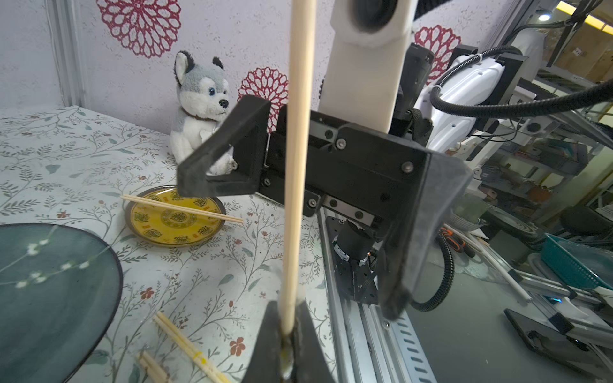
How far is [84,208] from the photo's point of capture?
1.100 feet

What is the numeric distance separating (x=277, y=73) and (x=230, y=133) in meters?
0.535

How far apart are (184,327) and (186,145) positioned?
1.223ft

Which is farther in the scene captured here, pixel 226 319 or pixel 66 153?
pixel 66 153

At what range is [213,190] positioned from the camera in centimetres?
12.3

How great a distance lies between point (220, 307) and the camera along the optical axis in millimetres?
266

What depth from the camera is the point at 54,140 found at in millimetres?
456

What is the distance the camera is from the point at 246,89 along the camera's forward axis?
60.4 cm

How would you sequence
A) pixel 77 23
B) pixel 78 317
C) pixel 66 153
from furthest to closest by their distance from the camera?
pixel 77 23
pixel 66 153
pixel 78 317

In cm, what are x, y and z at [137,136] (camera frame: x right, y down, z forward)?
(-41.6, -13.4, 58.1)

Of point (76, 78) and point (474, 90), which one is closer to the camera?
point (474, 90)

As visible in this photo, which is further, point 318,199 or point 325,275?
point 325,275

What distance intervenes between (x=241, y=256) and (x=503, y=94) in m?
0.458

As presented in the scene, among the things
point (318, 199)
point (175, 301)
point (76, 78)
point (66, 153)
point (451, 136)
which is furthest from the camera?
point (76, 78)

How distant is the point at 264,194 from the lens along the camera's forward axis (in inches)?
6.39

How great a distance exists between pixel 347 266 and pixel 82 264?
1.220ft

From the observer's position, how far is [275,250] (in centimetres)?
37.9

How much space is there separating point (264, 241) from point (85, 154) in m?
0.415

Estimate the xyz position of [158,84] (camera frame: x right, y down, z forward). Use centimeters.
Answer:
(-37.7, -27.8, 61.1)

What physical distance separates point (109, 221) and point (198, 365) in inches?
9.78

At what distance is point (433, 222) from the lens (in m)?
0.087

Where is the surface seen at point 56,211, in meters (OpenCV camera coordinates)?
(-0.344, 0.031, 0.314)

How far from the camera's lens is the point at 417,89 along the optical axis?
0.605 feet
